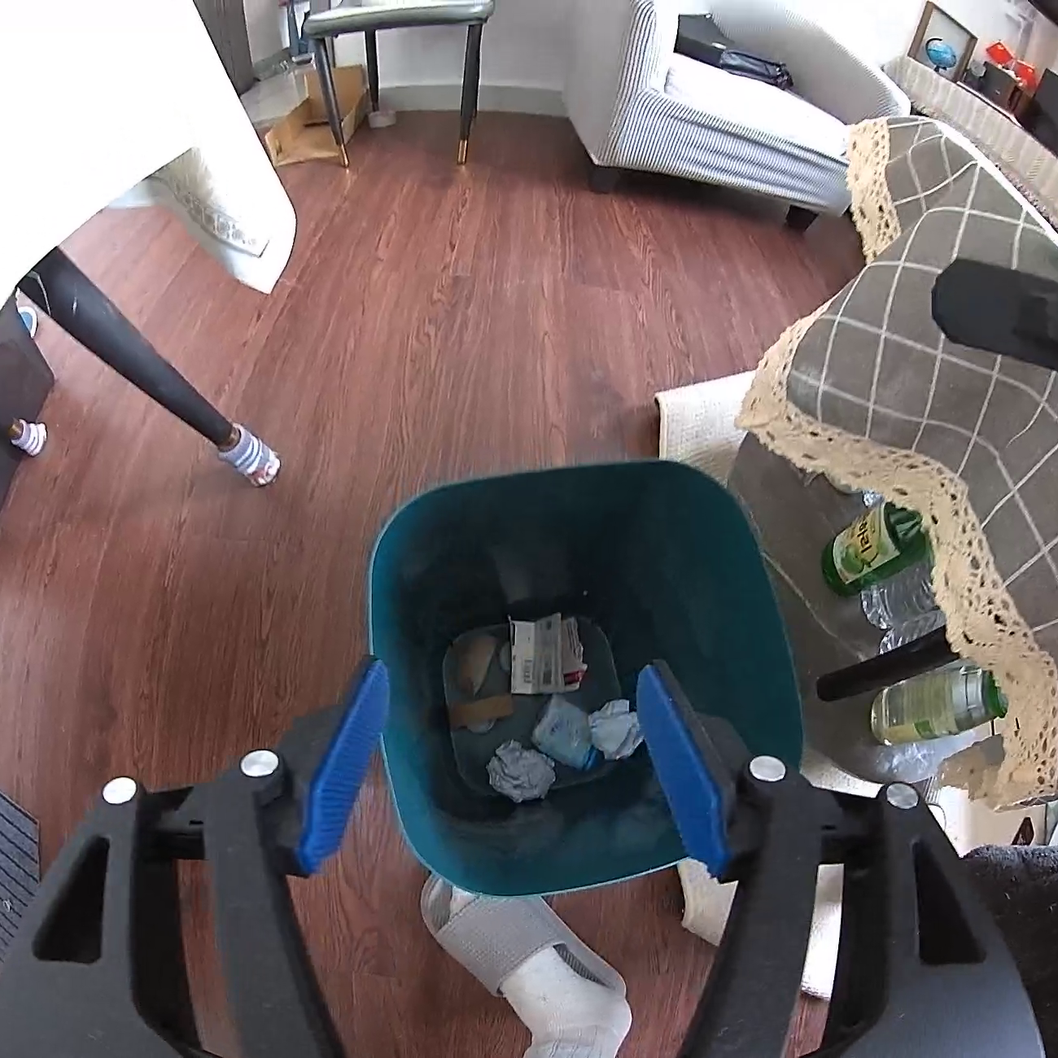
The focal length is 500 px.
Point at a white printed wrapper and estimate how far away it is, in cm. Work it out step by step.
Location: (546, 664)
Opposite edges: (545, 617), (546, 694)
Apparent span = sqrt((546 - 545)**2 + (694 - 617)**2) = 77 px
Actual span ~ 8.0 cm
Depth = focal length * actual span / apparent span = 500 * 8.0 / 77 = 51.9 cm
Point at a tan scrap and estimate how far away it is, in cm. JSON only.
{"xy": [474, 660], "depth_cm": 50.2}
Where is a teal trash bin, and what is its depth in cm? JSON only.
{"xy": [717, 587], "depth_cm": 31.1}
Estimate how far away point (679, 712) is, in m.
0.087
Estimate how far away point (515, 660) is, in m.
0.493
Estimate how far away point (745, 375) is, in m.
0.647
